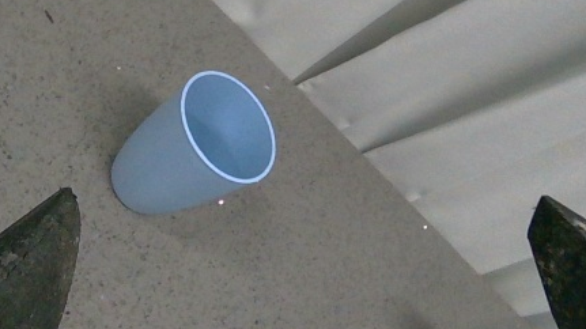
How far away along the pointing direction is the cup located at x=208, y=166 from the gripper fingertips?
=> 0.176 metres
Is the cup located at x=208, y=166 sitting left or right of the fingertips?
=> left
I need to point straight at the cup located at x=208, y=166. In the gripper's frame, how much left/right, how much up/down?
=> left by 0.035 metres and down by 0.115 metres
